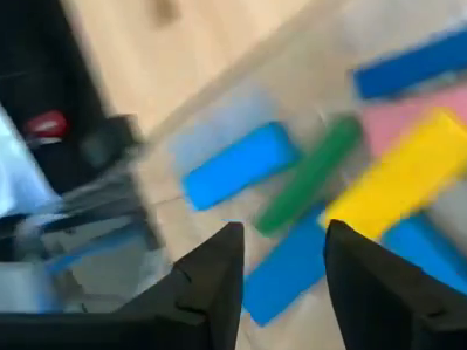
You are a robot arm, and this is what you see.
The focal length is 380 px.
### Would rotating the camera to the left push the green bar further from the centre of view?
yes

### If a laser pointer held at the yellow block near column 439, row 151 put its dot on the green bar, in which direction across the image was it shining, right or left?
left

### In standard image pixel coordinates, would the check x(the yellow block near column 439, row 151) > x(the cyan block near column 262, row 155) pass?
yes

